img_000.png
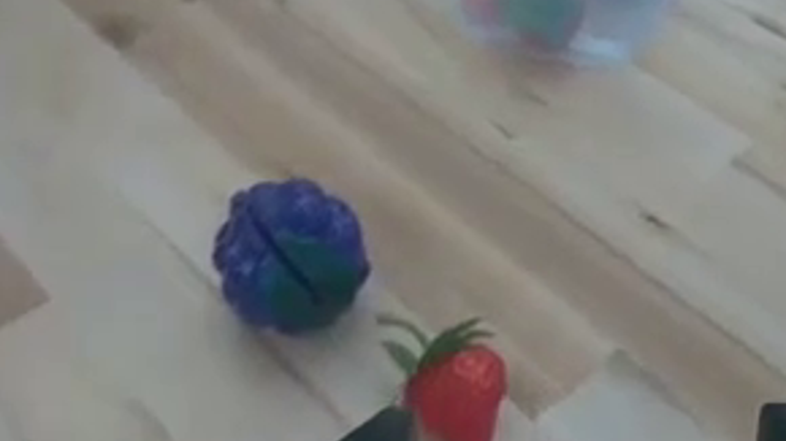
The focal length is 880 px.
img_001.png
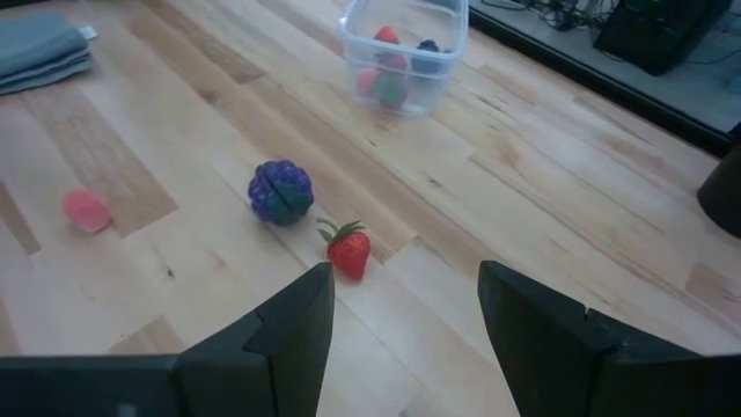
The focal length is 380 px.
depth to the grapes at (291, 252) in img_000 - 0.27 meters
